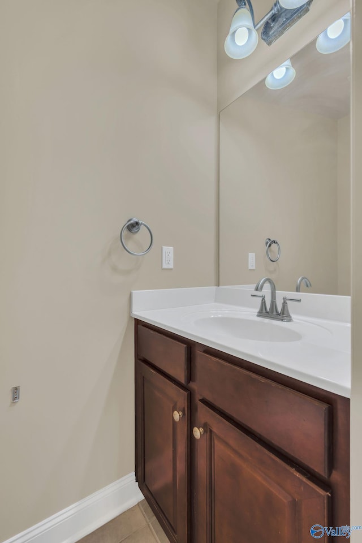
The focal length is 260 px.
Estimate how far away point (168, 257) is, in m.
1.37
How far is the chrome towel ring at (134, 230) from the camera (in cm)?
123.4
